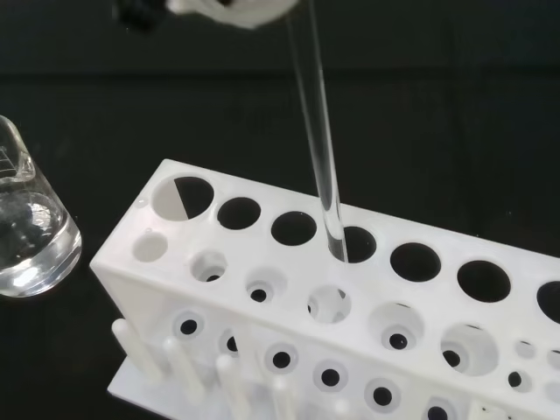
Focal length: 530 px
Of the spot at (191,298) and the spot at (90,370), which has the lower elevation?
the spot at (90,370)
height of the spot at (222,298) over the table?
8.8 centimetres
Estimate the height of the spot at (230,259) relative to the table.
8.7 centimetres
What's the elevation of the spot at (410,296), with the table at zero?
8.8 centimetres
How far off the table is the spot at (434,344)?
8.8 centimetres
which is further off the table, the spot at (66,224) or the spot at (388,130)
the spot at (66,224)
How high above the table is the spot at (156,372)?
1.7 centimetres
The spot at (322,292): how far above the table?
8.3 centimetres
